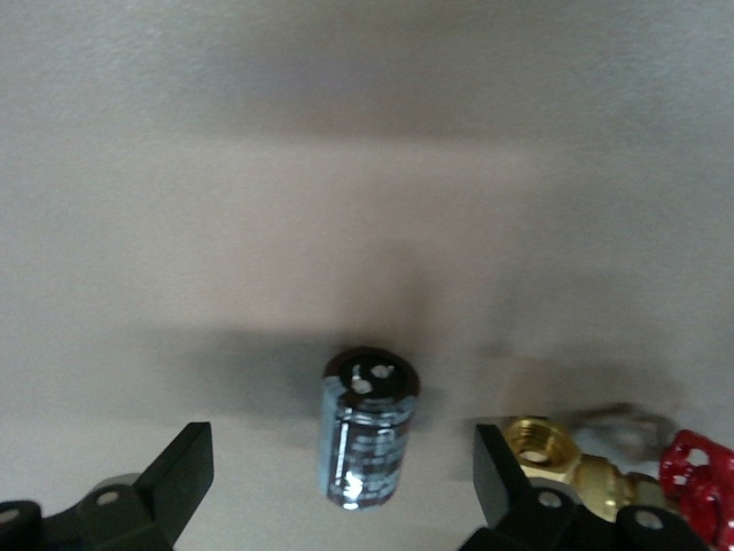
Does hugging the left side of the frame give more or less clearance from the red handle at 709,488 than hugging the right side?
More.

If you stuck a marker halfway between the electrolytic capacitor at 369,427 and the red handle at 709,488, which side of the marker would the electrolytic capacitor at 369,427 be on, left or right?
Left.

